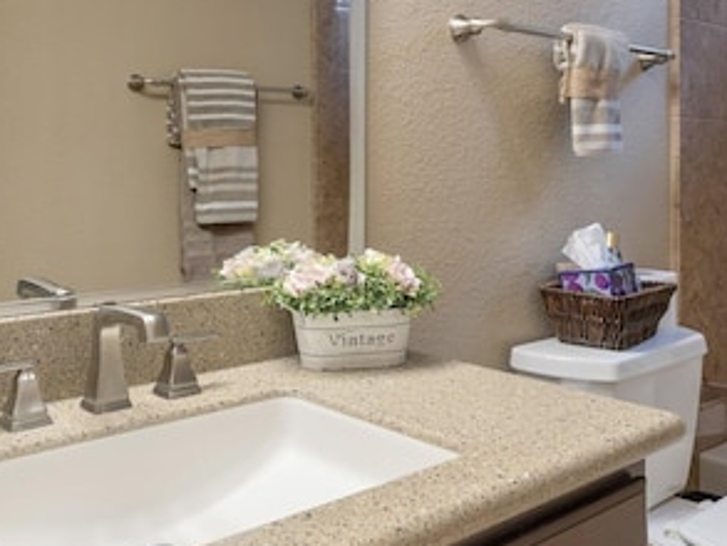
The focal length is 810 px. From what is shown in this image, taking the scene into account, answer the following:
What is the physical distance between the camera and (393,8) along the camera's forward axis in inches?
55.0

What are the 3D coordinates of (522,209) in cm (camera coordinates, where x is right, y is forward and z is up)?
(32, 167, 13)

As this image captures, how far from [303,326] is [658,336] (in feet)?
2.76

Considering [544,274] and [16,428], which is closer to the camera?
[16,428]

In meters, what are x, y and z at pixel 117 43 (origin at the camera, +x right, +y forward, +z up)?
(-0.35, 1.11, 0.33)

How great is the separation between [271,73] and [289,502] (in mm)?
658

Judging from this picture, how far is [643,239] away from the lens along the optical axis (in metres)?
2.02

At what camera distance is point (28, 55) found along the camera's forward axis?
1040 millimetres

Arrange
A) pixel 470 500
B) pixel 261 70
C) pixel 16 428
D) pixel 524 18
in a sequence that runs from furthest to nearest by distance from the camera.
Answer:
pixel 524 18 → pixel 261 70 → pixel 16 428 → pixel 470 500

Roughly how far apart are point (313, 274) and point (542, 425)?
397mm

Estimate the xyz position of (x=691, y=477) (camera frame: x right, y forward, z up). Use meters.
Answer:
(0.83, 2.18, -0.51)

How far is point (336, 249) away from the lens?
1381mm

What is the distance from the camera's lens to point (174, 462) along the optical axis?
1021 millimetres

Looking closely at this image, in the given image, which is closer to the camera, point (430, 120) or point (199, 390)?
point (199, 390)

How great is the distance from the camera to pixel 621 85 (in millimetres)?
1828

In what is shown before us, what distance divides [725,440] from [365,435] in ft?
5.27

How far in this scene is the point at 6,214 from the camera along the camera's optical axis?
1042mm

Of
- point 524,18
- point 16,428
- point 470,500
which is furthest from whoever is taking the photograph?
point 524,18

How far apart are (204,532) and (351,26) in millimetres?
823

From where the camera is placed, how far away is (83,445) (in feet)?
3.11

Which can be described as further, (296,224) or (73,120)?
(296,224)

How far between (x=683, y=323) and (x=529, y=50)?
34.6 inches

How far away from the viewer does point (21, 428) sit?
0.95m
